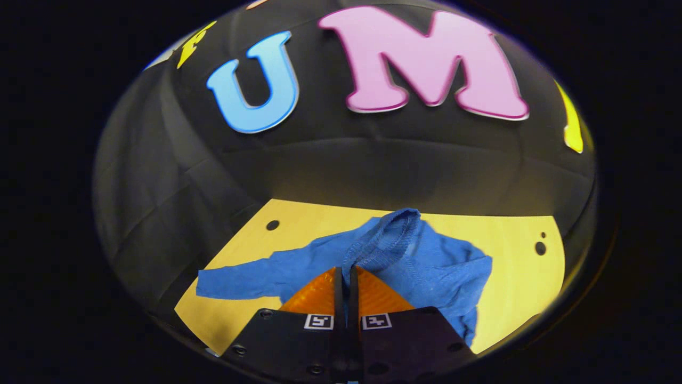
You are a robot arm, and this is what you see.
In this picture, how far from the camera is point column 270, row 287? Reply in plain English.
Roughly 34.4 centimeters from the viewpoint.
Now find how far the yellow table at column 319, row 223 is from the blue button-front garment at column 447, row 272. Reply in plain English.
Looks like 39.4 centimeters.
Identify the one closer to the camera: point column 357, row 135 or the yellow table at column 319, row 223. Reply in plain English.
Point column 357, row 135 is in front.
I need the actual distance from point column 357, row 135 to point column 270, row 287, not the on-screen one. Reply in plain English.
It comes to 46.5 centimeters.
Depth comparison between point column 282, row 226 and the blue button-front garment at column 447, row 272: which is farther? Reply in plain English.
Point column 282, row 226 is further.
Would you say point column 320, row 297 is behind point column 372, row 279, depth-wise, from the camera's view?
nope
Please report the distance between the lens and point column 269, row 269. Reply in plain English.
Around 39.9 centimeters.
